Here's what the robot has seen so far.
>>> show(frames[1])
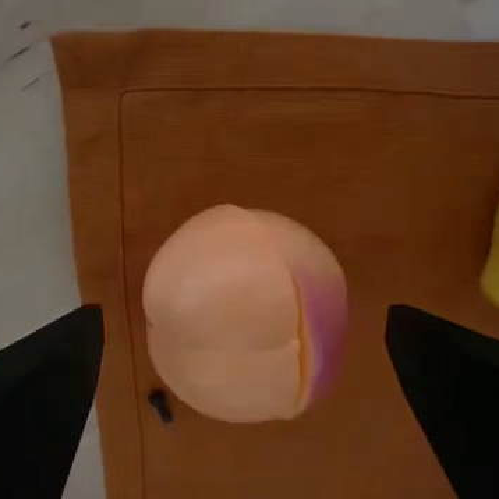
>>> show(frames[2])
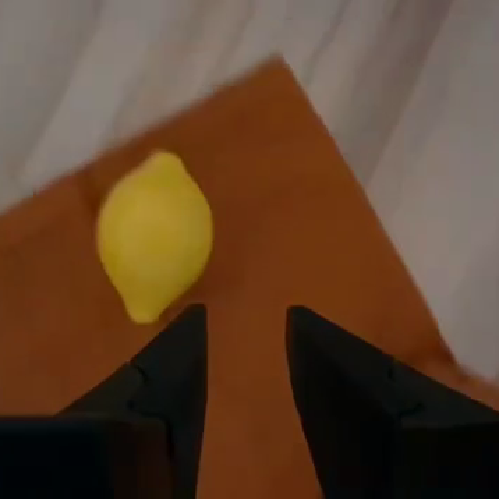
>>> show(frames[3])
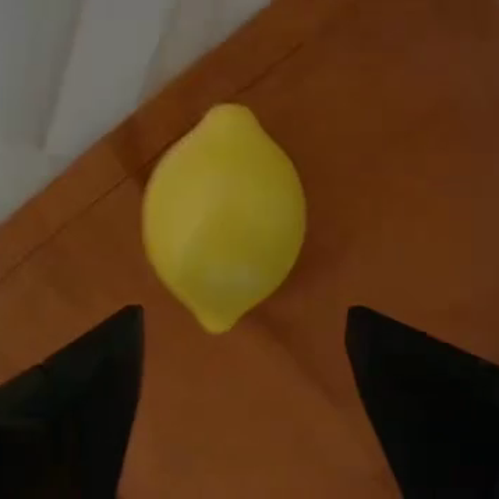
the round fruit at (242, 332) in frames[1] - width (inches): 1.8
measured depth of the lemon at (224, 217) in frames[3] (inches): 4.2
